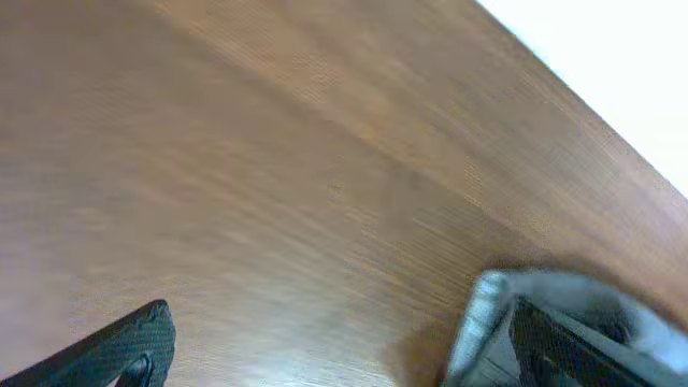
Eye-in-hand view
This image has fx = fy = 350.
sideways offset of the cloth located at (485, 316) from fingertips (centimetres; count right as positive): 12.5
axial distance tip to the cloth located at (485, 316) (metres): 0.160
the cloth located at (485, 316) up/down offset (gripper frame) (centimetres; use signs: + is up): -16.1
